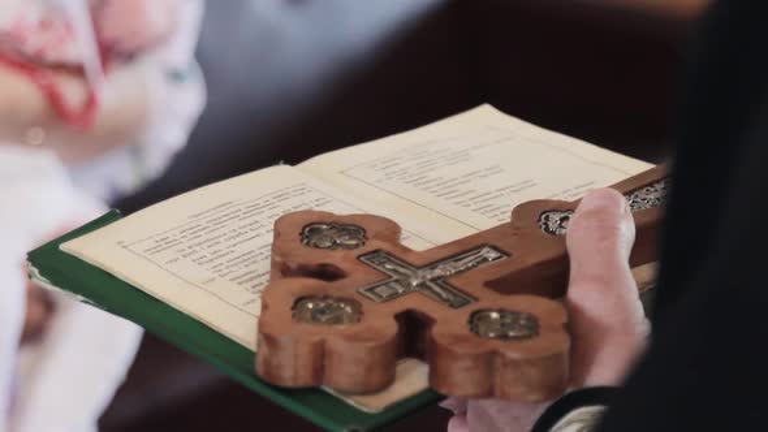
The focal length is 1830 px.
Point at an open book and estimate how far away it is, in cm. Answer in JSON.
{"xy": [353, 178], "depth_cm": 77.9}
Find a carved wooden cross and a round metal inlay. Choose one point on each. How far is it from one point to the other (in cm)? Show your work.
Carved wooden cross: pixel (428, 301), depth ≈ 61.7 cm
Round metal inlay: pixel (504, 324), depth ≈ 60.0 cm
Offset across the image ≈ 2.5 cm
Depth offset = 61.7 − 60.0 = 1.7 cm
Distance = √(offset across the image² + depth offset²) = √(2.5² + 1.7²) = 3.0 cm
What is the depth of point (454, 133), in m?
0.85
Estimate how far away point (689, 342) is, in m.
0.44
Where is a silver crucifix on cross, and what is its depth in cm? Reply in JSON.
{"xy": [426, 276], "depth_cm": 63.5}
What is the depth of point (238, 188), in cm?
75.9
